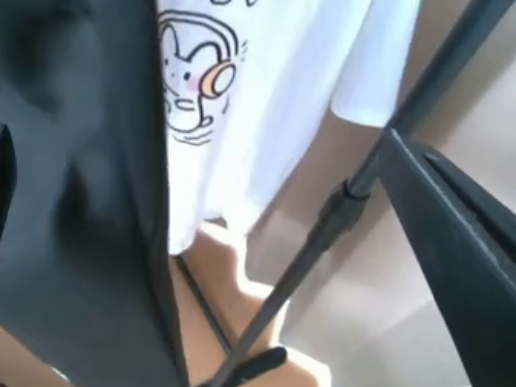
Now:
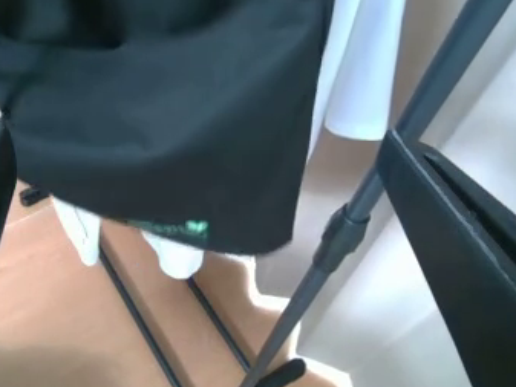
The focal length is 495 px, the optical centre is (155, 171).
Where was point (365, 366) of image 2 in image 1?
[346, 358]
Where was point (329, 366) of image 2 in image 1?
[310, 356]
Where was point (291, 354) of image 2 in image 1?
[273, 341]
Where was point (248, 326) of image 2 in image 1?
[233, 311]
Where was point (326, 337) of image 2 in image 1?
[311, 326]
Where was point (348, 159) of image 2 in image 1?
[351, 143]
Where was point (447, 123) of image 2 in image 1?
[455, 114]
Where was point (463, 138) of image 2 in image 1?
[469, 130]
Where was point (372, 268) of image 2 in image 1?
[363, 259]
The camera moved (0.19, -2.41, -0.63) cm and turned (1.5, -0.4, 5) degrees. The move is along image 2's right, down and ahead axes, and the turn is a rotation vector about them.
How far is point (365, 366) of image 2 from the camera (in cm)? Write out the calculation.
Match in image 1: (346, 358)
Lens distortion: small
Corrected for the turn = (346, 358) rotated by (-1.5, 0.4, -5) degrees = (368, 356)
Parallax in y = 356 − 366 = -10 px
Pixels from centre = 356 − 171 = 185 px
Depth = (focal length × move down − pixels from centre × move ahead) / parallax = (495 × (-2.41) − 185 × (-0.63)) / (-10) = (-1192.95 − (-116.55)) / (-10) = -1076.4 / (-10) = 107.6 cm
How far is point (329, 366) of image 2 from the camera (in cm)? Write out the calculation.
Match in image 1: (310, 356)
Lens distortion: small
Corrected for the turn = (310, 356) rotated by (-1.5, 0.4, -5) degrees = (332, 357)
Parallax in y = 357 − 366 = -9 px, too small to triangulate
Depth by eye ≈ 116.9 cm
